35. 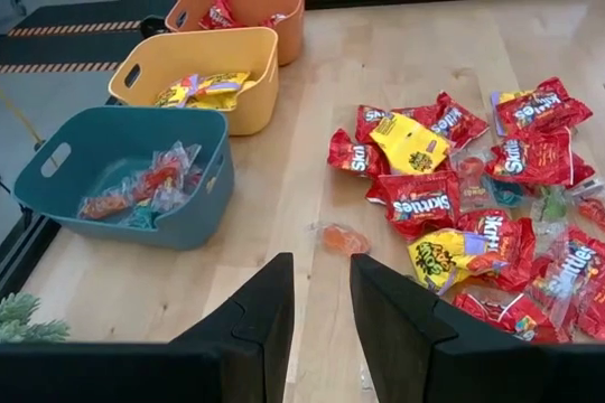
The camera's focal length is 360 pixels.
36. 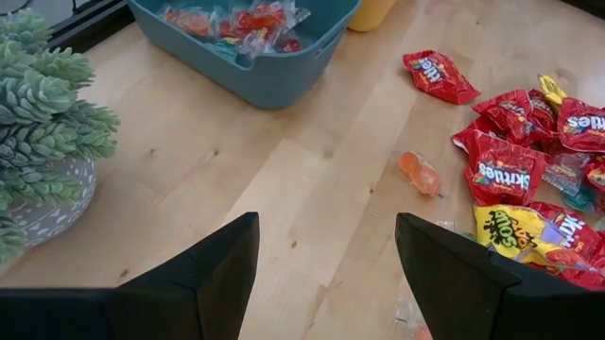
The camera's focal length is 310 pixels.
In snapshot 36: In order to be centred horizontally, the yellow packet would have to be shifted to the left.
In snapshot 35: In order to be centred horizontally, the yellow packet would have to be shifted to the left.
